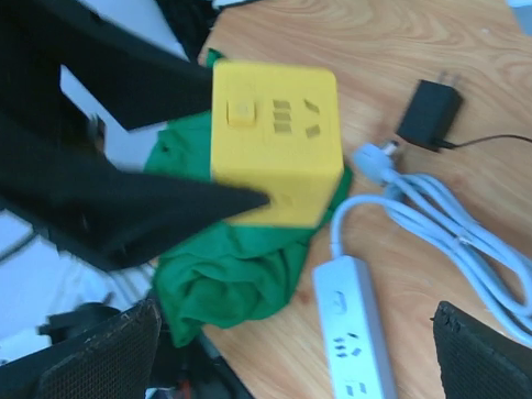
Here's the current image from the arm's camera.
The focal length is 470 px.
**Which statement about distance from the camera is false: the black plug at 433,108 is nearer or the yellow cube at 278,155 is nearer?**
the black plug is nearer

**A cursor meant for the black plug at 433,108 was placed on the yellow cube at 278,155 by mistake. Which direction, as seen in this photo, corrects it: left or right?**
right

**Would the yellow cube at 278,155 lead if the black plug at 433,108 and the yellow cube at 278,155 got reeled in toward the camera together?**
yes

**If the camera image were flipped horizontally, on which side of the black plug at 433,108 would the yellow cube at 278,155 appear, right or left?**
right

